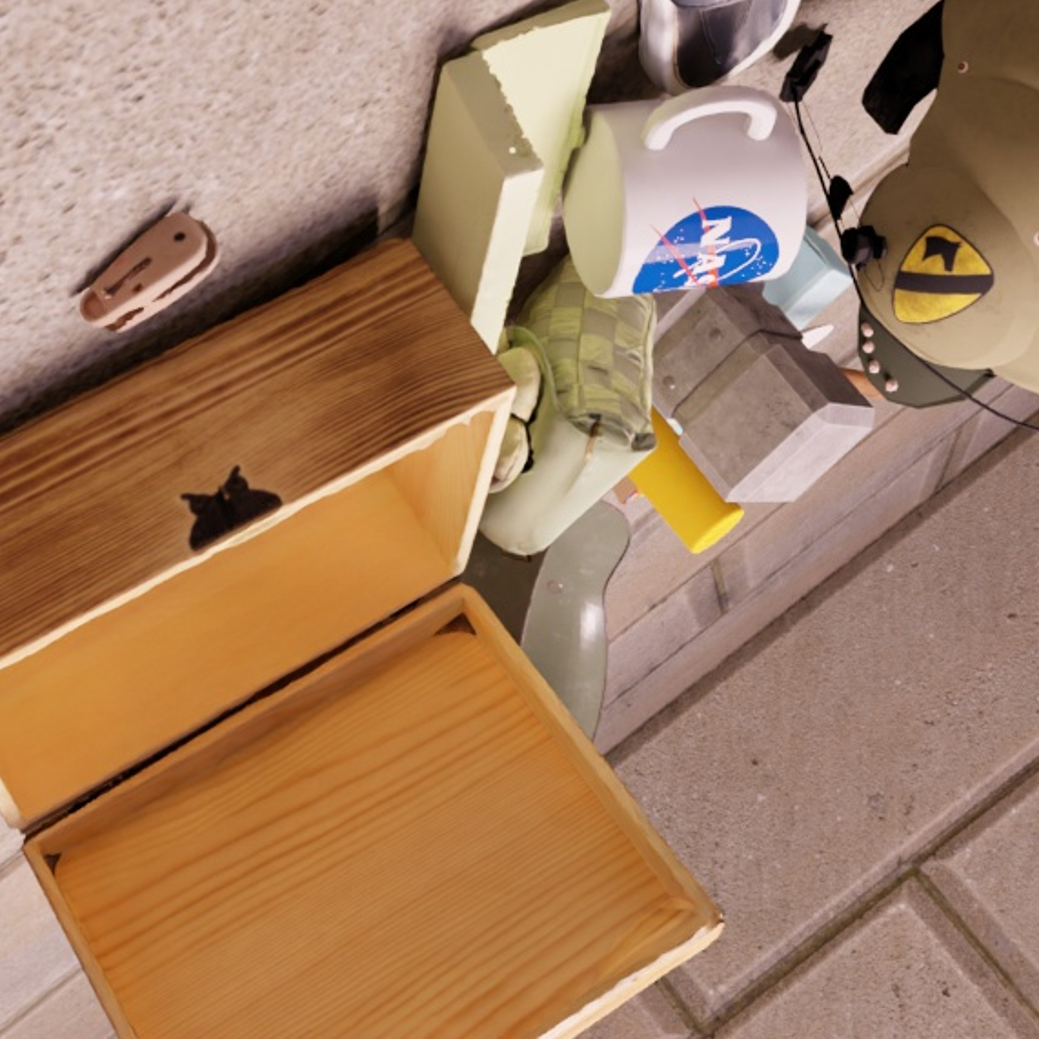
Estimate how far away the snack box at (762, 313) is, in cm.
118.2
